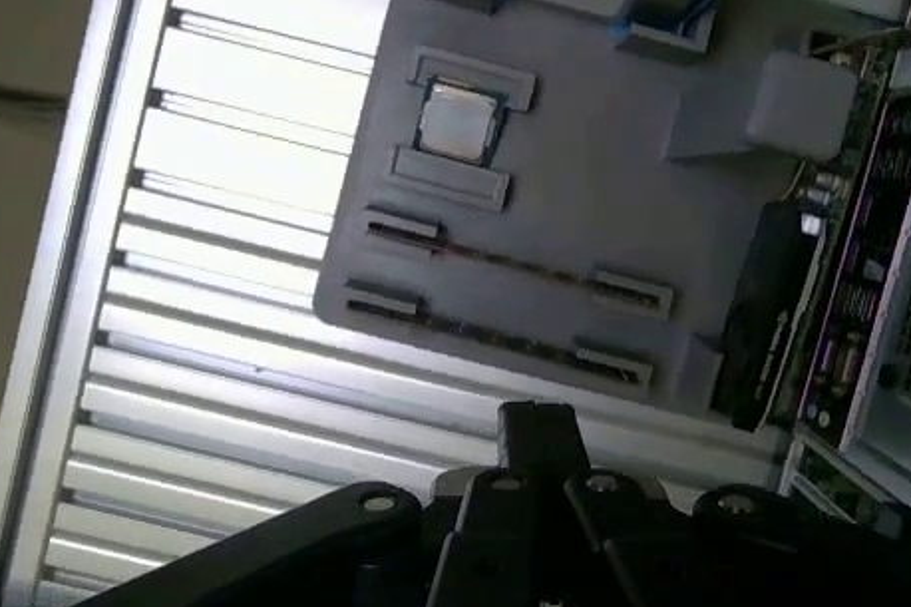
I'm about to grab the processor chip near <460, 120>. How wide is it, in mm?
A gripper closing on the processor chip near <460, 120> needs an opening of about 35mm.
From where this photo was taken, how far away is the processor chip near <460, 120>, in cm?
The estimated depth of the processor chip near <460, 120> from the camera is 36.0cm.
